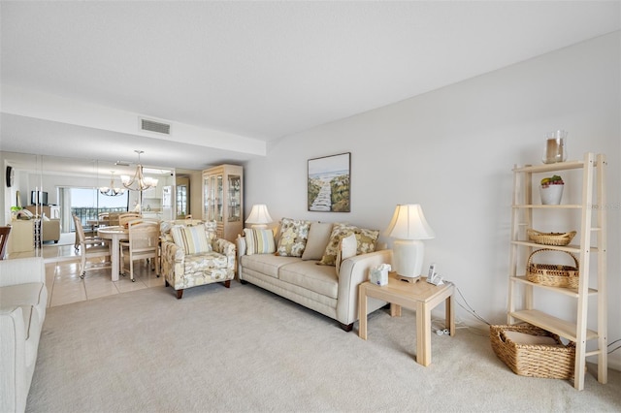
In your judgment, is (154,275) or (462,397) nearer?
(462,397)

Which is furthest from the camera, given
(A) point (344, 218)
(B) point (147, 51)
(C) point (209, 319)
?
(A) point (344, 218)

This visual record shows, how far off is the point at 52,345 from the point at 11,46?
90.6 inches

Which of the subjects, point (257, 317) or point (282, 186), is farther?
point (282, 186)

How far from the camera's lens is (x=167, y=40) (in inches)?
72.6

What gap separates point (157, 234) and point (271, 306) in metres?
2.42

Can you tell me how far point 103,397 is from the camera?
1.53 meters

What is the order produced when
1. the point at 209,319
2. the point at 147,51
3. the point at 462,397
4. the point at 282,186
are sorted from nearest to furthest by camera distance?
1. the point at 462,397
2. the point at 147,51
3. the point at 209,319
4. the point at 282,186

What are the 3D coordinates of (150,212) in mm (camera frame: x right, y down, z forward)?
(-4176, 165, 6746)

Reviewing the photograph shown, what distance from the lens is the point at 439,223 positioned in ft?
8.70

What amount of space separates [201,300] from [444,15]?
11.5ft

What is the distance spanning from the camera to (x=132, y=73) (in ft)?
7.50

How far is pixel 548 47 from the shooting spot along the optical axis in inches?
77.8

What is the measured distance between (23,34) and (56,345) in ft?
7.60

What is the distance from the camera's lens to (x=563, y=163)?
5.76 ft

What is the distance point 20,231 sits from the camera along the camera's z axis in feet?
16.8

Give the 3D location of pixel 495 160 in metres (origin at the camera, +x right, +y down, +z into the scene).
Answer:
(1.66, -0.41, 2.32)

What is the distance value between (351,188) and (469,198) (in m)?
1.40

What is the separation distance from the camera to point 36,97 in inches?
104

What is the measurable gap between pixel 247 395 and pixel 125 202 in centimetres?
622

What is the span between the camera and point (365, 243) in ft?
9.42

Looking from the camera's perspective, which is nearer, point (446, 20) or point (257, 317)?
point (446, 20)

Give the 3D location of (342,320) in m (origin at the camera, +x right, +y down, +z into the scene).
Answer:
(0.29, 1.04, 2.36)
